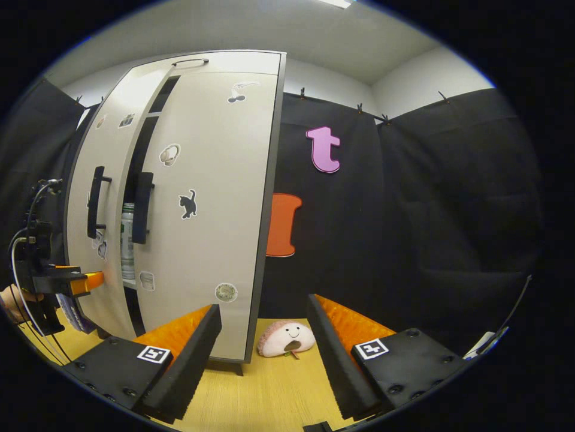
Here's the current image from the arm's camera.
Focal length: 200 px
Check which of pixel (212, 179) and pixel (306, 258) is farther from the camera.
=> Pixel (306, 258)
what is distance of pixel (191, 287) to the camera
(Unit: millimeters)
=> Approximately 264 mm
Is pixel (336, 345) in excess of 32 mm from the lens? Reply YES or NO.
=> YES
